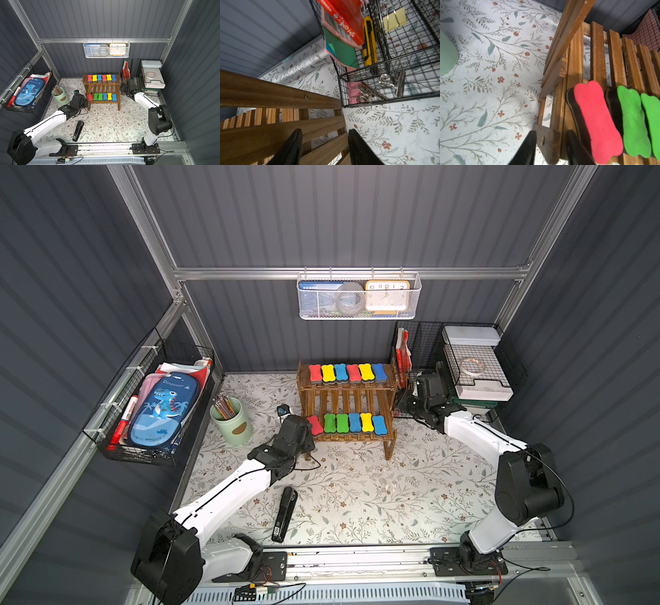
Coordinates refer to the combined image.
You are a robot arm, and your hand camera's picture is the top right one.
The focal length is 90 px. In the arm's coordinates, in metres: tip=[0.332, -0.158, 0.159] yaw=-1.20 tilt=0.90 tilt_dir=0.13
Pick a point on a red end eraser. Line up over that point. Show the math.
Red end eraser: at (598, 118)
Where the gripper would land: (550, 134)
Gap right in the picture ~ 0.043 m
Gap up in the picture ~ 0.013 m
Picture right, in the arm's axes = (cos(yaw), sin(yaw)) = (cos(-1.20), sin(-1.20)) = (0.362, -0.932)
Picture up, in the arm's axes = (-sin(yaw), cos(yaw)) = (0.932, 0.362)
Move = gap right * picture right + gap up * picture up = 0.043 * (0.362, -0.932) + 0.013 * (0.932, 0.362) = (0.028, -0.035) m
Target = tip + move = (0.332, -0.158) + (0.028, -0.035) = (0.360, -0.193) m
Distance to move = sqrt(0.028**2 + (-0.035)**2) = 0.045 m
Lined up before the move (within 0.02 m)? 0.045 >= 0.02, so no
